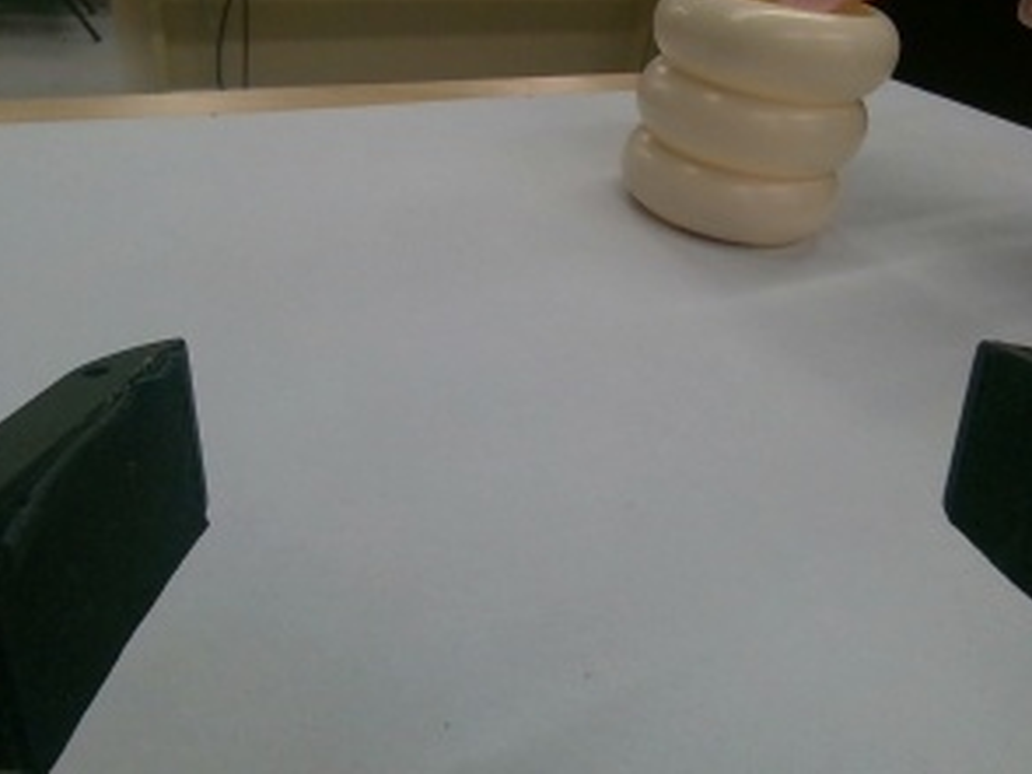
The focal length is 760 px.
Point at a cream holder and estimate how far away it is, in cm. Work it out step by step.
Position in the image: (764, 75)
Opposite edges: (728, 240), (782, 8)
Span in the image = √((782 - 728)² + (240 - 8)²) = 238 px
Real span ≈ 9.5 cm
Distance from the camera = focal length · real span / span in the image = 760 · 9.5 / 238 = 30.3 cm
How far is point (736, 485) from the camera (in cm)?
21.4
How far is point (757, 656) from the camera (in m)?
0.169
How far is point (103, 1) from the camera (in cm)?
305.0
